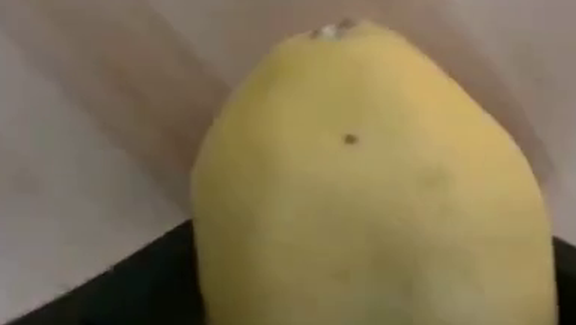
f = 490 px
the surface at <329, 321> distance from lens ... 64 mm
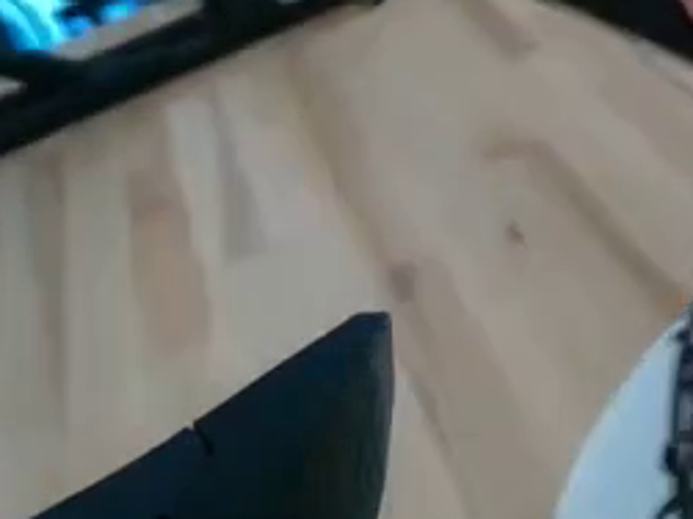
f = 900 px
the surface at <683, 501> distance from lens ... 241 mm
